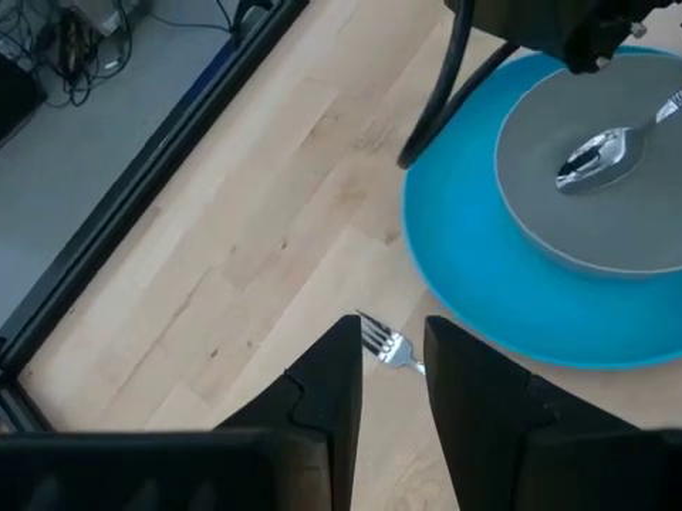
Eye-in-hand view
Give me the range from the camera to the grey bowl @ [664, 213]. (in inches)
I'd estimate 12.1 inches.
Looking at this photo, what's the depth of the orange-handled spoon @ [594, 156]? (in inches)
The camera is 12.9 inches from the orange-handled spoon @ [594, 156].
Tell me: the point at [382, 293] or the point at [311, 406], which is nearer the camera?
The point at [311, 406] is nearer.
depth from camera for the point at [472, 95]
(in inches)
Looks like 14.7 inches.
What's the distance from my viewpoint to the point at [463, 146]? (in inches)
14.7 inches.
